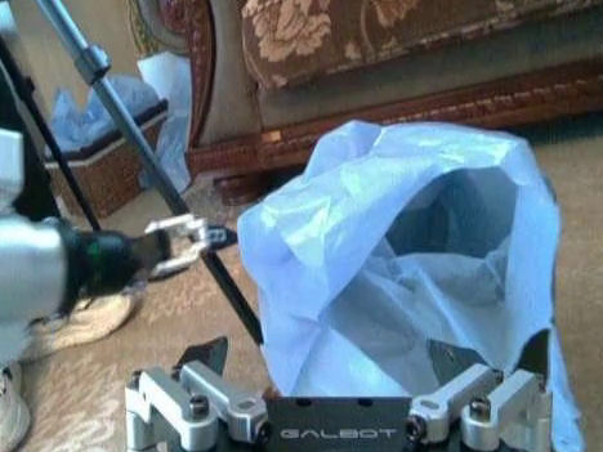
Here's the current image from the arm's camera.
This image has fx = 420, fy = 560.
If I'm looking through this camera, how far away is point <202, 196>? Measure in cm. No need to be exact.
145 cm.

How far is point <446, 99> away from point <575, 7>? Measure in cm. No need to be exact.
28 cm.

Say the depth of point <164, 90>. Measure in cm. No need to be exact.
182 cm.

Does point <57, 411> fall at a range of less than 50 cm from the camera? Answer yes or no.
No.

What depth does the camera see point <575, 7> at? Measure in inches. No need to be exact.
30 in.

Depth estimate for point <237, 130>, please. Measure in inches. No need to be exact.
47 in.

